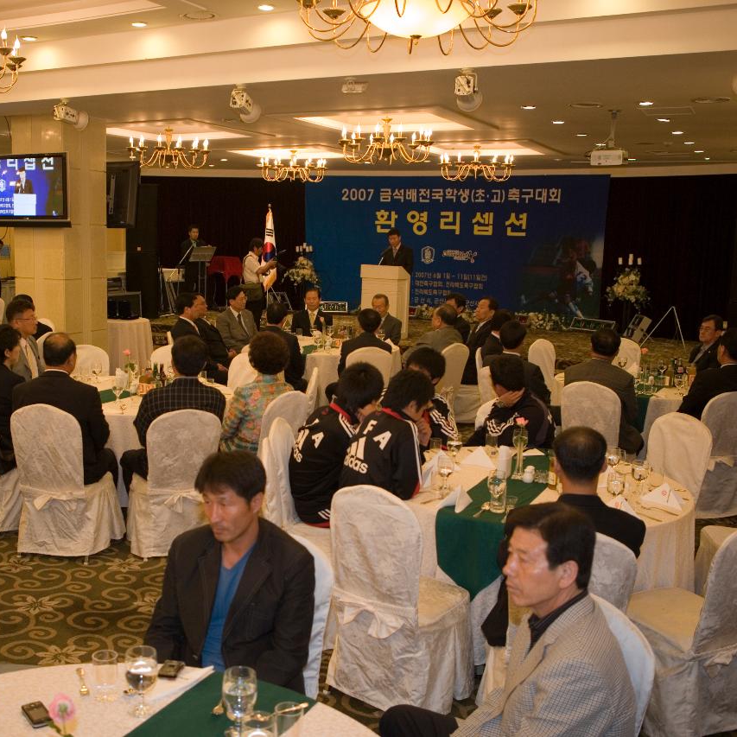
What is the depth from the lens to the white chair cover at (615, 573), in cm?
323.0
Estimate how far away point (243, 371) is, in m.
7.254
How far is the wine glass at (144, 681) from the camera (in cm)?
224.8
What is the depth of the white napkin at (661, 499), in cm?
420.7
